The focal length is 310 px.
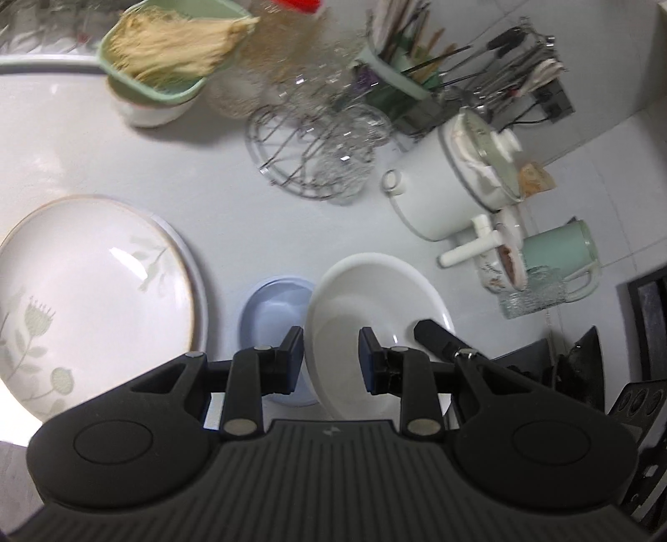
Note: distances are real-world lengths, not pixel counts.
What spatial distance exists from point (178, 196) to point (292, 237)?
13.9cm

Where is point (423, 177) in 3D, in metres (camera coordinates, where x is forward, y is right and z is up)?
(0.442, 0.134, 0.127)

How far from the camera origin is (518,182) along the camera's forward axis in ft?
1.386

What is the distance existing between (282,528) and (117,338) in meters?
0.246

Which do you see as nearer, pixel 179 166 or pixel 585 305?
pixel 179 166

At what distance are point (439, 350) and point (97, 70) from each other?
48.0cm

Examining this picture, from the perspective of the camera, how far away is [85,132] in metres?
0.240

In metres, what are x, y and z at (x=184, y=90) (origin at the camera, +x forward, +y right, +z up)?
(0.232, -0.137, 0.159)

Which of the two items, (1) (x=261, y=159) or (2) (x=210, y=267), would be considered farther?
(1) (x=261, y=159)

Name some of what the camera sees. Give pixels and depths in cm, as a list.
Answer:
- white electric pot (450, 187): 41.6 cm
- small pale blue bowl (271, 304): 31.6 cm
- white counter (200, 175): 31.5 cm

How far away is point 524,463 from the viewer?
43mm

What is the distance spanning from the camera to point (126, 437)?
48mm

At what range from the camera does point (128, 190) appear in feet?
0.852

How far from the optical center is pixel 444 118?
0.589 metres

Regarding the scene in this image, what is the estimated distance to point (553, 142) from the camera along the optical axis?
74.0 cm

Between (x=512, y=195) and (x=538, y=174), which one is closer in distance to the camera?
(x=512, y=195)

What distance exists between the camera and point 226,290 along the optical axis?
29.3 centimetres

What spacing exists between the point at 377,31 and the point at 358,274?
0.383m
